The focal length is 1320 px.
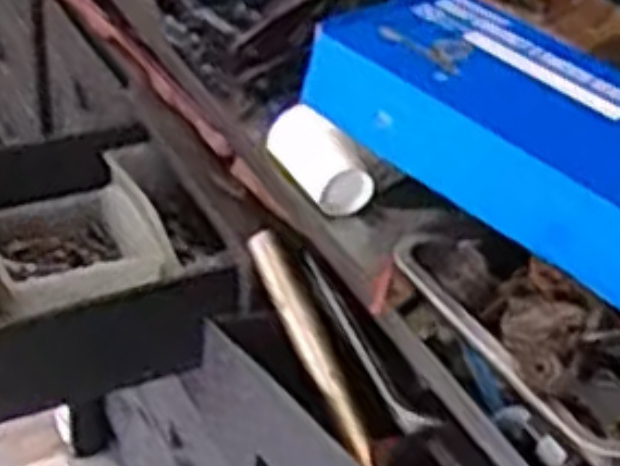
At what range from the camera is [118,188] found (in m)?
1.47

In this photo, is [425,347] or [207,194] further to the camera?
[207,194]

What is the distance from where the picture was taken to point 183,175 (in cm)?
144.8

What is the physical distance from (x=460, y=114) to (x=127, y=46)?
2.457ft

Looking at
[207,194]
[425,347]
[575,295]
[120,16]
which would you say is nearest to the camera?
[575,295]

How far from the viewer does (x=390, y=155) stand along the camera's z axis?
41.31 inches

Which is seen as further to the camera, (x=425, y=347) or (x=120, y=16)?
(x=120, y=16)

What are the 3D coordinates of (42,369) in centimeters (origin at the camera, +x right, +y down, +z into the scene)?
(-25.3, 12.9, 128.0)

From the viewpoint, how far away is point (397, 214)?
3.723 ft

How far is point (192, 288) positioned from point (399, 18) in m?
0.36

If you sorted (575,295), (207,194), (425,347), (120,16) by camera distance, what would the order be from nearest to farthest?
(575,295) < (425,347) < (207,194) < (120,16)

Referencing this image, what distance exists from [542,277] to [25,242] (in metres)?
0.72

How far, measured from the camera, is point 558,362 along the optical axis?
0.83 meters

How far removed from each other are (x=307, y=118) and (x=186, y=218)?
13.10 inches

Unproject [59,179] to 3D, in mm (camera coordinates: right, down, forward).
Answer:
(-272, -58, 1475)

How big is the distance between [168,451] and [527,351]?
968 mm

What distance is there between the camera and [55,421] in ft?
6.82

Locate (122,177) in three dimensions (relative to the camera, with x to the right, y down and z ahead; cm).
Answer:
(-20.4, -6.1, 147.6)

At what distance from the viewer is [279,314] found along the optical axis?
124.4cm

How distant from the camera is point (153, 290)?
1267 mm

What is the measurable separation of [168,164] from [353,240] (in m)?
0.36

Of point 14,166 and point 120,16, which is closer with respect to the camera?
point 14,166

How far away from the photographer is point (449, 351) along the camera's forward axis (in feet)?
3.37
